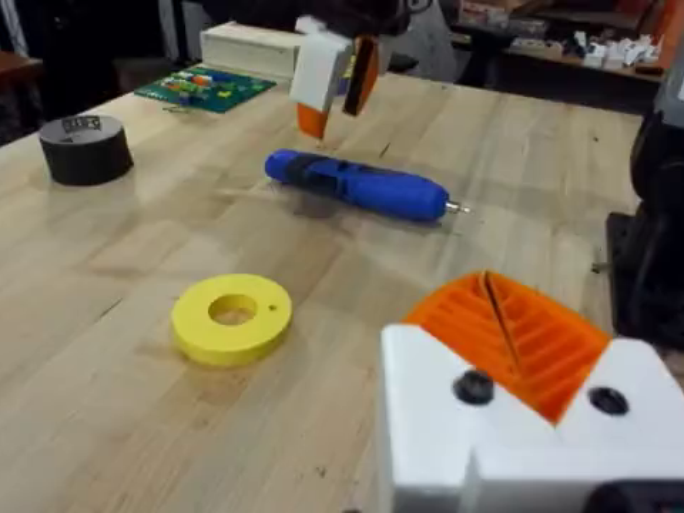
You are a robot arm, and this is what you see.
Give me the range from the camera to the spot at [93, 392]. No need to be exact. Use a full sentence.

The estimated depth of the spot at [93, 392] from the camera is 35cm.

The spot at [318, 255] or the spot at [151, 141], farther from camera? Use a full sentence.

Seen from the camera, of the spot at [318, 255] and the spot at [151, 141] the further one is the spot at [151, 141].

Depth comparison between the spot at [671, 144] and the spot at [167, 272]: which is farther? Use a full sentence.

Measured from the camera, the farther of the spot at [671, 144] and the spot at [167, 272] is the spot at [167, 272].

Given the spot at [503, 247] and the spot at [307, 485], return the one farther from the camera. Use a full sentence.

When the spot at [503, 247] and the spot at [307, 485] are compared by camera distance, the farther is the spot at [503, 247].

